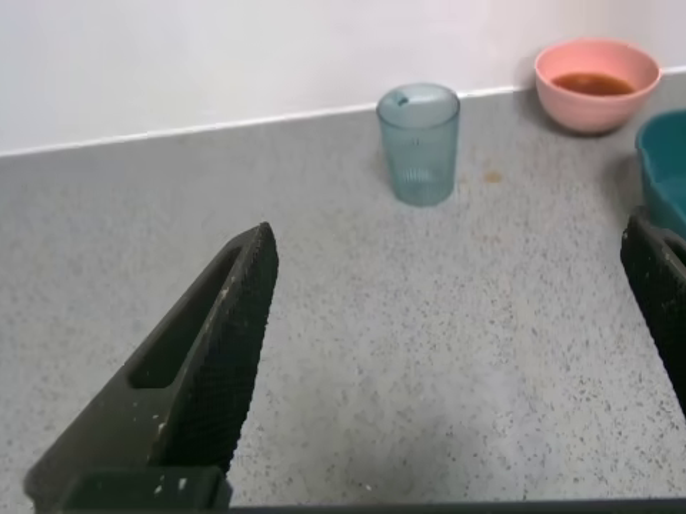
**Question:** What's the minimum gripper opening that fits around the cup near (419, 107), in millimeters? Leave out the unit.
**Answer:** 75

**Question:** How long is the cup near (419, 107), in millimeters? Leave out the unit.
**Answer:** 129

**Question:** Camera-wise, the cup near (419, 107) or the liquid near (598, 84), which is closer?
**Answer:** cup

